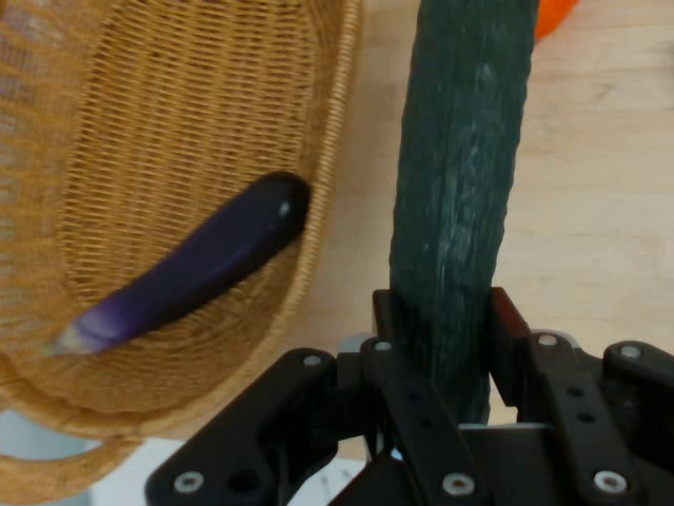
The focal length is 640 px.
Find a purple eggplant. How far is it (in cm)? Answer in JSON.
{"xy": [196, 263], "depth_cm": 38.4}
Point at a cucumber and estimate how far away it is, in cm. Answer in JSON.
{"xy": [457, 199], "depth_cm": 17.5}
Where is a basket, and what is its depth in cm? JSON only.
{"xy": [157, 128], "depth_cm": 44.3}
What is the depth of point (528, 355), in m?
0.148
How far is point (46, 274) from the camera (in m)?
0.451
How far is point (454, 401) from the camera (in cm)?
18.2
